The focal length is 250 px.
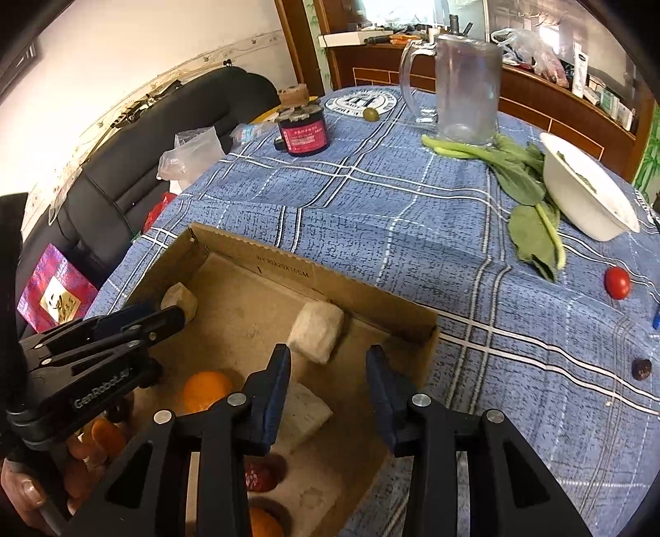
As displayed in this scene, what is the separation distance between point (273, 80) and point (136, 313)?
4.549ft

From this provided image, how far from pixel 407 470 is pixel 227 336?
0.14m

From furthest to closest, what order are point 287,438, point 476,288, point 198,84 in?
point 198,84
point 476,288
point 287,438

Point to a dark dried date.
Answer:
(642,369)

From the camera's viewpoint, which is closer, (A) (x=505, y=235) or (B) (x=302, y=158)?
(A) (x=505, y=235)

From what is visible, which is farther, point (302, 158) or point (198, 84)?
point (198, 84)

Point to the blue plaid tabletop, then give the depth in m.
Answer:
(371,207), 0.210 m

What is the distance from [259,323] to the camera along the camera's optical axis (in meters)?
0.17

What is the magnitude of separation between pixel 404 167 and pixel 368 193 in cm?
5.9

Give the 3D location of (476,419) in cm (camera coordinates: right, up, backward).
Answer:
(5.2, -4.6, -6.7)

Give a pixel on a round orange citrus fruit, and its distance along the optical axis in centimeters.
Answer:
(206, 390), 12.1 centimeters

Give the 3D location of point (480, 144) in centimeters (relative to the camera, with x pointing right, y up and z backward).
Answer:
(18.3, 16.6, -22.5)

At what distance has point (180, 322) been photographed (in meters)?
0.16

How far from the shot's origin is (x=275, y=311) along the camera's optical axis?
172 millimetres

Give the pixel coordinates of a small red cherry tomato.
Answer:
[618,282]

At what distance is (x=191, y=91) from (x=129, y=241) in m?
0.66

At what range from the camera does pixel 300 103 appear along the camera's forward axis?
8.99 inches

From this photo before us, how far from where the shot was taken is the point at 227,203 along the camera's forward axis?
226mm

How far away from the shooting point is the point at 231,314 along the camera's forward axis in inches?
6.98

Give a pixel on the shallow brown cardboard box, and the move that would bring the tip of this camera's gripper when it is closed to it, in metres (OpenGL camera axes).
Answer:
(351, 295), offset (0.013, 0.030, -0.009)

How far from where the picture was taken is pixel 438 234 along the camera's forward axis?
159 mm

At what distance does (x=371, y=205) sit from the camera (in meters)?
0.21
